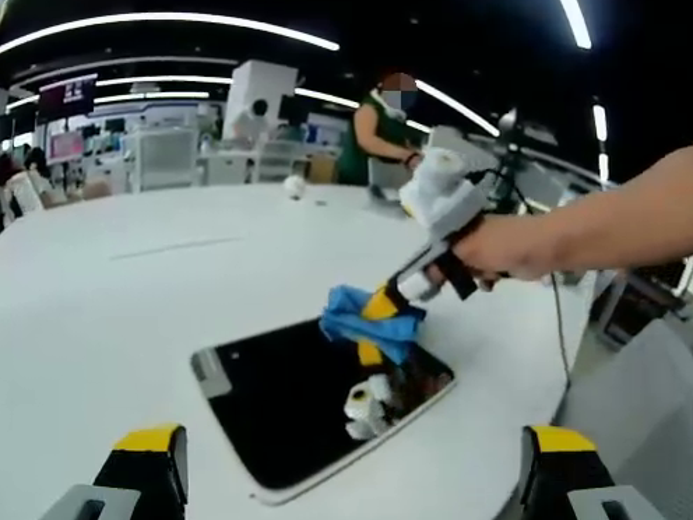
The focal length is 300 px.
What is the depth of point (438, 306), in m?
0.437
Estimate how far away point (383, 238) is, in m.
0.697
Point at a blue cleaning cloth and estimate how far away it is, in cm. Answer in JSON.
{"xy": [393, 334], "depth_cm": 32.1}
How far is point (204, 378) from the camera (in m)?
0.234
